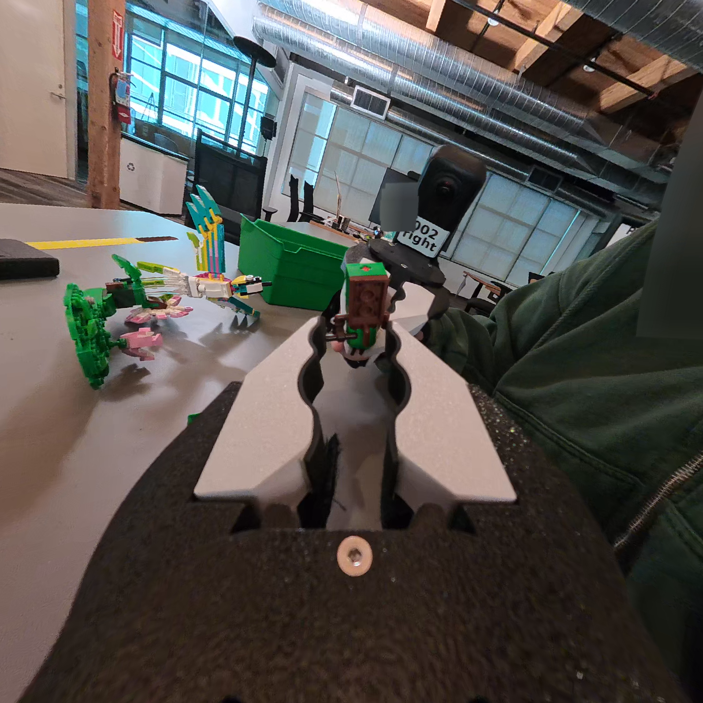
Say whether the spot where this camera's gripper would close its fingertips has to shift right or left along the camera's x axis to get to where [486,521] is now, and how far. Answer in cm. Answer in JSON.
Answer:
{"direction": "right", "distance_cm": 2.7}

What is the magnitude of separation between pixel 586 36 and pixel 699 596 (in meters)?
4.989

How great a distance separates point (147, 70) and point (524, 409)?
7.091 m

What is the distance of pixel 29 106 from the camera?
3.218m

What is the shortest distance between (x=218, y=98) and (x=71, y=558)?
6.689 m

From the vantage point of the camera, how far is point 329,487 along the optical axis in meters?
0.206

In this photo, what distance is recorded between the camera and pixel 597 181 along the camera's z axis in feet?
14.733

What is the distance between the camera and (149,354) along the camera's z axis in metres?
0.248

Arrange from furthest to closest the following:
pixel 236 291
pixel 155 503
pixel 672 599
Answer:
pixel 236 291, pixel 672 599, pixel 155 503

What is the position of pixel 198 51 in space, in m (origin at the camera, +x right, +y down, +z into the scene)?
(-2.383, -4.666, 4.586)

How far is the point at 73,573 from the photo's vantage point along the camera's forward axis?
0.124 meters

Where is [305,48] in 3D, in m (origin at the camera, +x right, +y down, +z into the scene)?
(-0.662, -4.336, 4.216)

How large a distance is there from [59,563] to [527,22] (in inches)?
210.37

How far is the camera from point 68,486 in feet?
0.498

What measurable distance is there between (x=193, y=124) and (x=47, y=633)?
6.722 meters

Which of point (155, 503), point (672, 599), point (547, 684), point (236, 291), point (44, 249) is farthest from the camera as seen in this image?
point (44, 249)

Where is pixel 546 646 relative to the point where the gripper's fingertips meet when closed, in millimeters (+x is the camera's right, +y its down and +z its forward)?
(27, 56, -112)

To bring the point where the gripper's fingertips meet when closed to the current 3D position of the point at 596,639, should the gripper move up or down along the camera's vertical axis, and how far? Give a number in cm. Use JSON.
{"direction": "down", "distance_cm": 5.5}

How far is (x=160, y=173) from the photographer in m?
3.607

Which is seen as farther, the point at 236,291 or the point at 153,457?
the point at 236,291

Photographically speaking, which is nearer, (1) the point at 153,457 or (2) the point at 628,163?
(1) the point at 153,457

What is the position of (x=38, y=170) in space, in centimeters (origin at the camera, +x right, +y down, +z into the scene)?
(-372.0, -215.3, 350.7)

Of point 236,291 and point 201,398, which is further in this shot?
point 236,291

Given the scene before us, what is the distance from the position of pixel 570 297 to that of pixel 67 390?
1.452 ft

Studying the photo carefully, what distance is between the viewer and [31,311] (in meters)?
0.261

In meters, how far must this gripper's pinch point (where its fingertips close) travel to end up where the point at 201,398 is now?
0.161

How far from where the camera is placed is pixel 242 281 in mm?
316
